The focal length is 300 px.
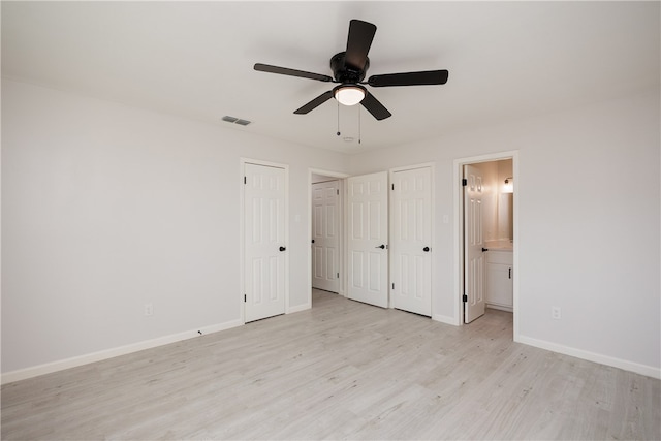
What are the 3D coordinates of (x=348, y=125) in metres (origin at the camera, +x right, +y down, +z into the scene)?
(0.22, -1.15, 3.67)

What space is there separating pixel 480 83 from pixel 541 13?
2.73 ft

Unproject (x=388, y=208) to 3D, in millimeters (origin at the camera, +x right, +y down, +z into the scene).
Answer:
(898, -191, 4672)

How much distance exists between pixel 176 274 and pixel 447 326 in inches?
131

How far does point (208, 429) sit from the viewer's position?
6.47 ft

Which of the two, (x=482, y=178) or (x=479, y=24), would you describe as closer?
(x=479, y=24)

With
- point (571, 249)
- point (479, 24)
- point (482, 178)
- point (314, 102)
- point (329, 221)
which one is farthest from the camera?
point (329, 221)

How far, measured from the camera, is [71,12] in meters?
1.75

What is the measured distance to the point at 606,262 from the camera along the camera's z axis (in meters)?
2.88

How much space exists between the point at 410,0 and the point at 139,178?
295 centimetres

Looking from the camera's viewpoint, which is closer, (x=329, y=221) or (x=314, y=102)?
(x=314, y=102)

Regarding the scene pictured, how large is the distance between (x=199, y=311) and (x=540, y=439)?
332cm

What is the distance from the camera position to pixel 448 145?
4020mm

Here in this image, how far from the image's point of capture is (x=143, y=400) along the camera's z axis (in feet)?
7.51

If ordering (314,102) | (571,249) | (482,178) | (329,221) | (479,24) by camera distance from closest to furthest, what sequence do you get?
(479,24) → (314,102) → (571,249) → (482,178) → (329,221)

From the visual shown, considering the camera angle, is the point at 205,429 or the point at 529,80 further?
the point at 529,80

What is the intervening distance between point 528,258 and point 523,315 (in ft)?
2.09

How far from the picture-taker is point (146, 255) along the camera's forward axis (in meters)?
3.20

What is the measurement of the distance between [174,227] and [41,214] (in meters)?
1.08

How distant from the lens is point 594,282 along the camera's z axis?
9.68ft

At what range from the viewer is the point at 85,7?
1.71 meters

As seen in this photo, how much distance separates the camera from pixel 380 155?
191 inches

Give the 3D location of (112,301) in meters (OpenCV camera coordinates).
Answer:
(-2.15, 0.79, 2.99)
